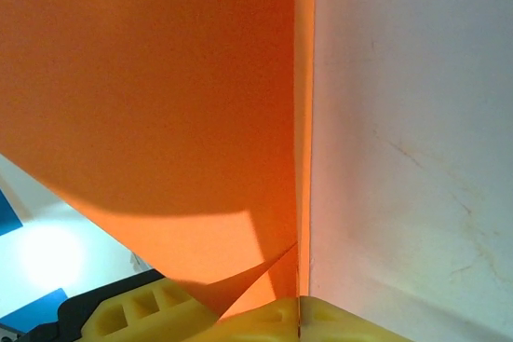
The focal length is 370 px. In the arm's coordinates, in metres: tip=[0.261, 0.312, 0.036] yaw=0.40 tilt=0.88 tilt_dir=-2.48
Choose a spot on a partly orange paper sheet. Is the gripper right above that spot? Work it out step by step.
Partly orange paper sheet: at (152, 78)
Going straight down, the gripper lands at: (362, 269)
Error right in the image ≈ -0.055 m
Error up in the image ≈ 0.048 m
Image right, in the arm's axes = (cos(yaw), sin(yaw)) = (cos(0.40), sin(0.40)) = (0.921, 0.389)
Image up, in the arm's axes = (-sin(yaw), cos(yaw)) = (-0.389, 0.921)
Move = error right × image right + error up × image up = -0.055 × (0.921, 0.389) + 0.048 × (-0.389, 0.921) = (-0.069, 0.023) m
Target = tip + move = (0.261, 0.312) + (-0.069, 0.023) = (0.192, 0.335) m
Distance to move = √((-0.069)² + 0.023²) = 0.073 m
Lined up (within 0.02 m)? 0.073 ≥ 0.02, so no
